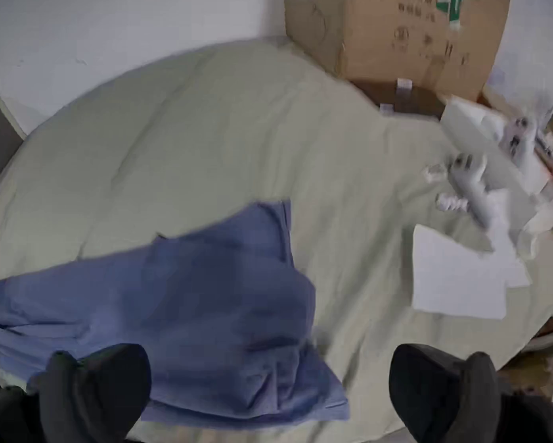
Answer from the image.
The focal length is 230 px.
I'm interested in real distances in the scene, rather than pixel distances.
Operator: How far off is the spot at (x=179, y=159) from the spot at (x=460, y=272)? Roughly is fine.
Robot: Roughly 39 cm
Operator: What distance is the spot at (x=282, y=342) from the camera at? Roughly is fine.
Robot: Roughly 17 cm
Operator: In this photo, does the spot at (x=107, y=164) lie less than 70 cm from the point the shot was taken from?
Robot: Yes
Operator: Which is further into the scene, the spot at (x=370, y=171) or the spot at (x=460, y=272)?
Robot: The spot at (x=370, y=171)
